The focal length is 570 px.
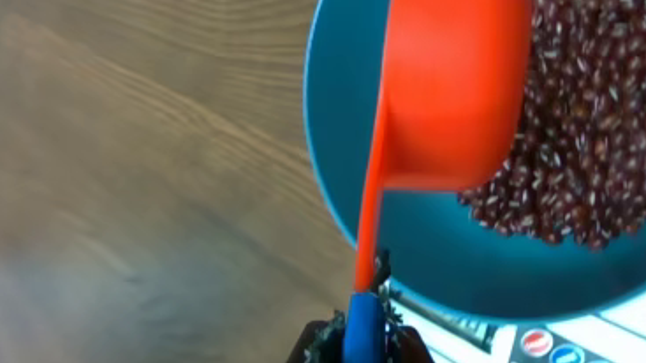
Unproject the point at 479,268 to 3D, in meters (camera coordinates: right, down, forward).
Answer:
(0.059, 0.033, 0.213)

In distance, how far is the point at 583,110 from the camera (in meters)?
0.201

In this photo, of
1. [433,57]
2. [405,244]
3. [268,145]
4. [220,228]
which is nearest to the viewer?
[433,57]

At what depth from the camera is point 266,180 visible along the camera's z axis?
0.405m

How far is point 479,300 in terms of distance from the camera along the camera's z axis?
0.187 meters

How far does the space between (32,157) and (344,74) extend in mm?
556

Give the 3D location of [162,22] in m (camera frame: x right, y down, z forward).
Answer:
(-0.140, -0.141, 0.512)

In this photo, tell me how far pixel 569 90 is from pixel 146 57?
414 millimetres

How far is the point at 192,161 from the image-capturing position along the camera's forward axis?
1.535 feet

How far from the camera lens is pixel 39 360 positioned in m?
0.636

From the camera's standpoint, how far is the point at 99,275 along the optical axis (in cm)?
56.0

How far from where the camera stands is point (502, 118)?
11.9cm

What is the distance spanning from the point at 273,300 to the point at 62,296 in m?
0.315

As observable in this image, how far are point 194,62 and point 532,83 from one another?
0.325 m

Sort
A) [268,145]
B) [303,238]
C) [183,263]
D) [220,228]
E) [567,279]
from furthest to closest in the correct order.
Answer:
[183,263], [220,228], [268,145], [303,238], [567,279]

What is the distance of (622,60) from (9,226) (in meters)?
0.715

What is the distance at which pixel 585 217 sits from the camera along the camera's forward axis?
205 millimetres

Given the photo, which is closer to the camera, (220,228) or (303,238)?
(303,238)

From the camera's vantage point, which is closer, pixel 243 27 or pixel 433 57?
pixel 433 57

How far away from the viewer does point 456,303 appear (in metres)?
0.185

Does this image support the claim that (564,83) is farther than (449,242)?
No

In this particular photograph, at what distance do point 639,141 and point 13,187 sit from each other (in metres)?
0.712

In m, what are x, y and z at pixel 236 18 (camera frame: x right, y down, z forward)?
(-0.065, -0.125, 0.438)
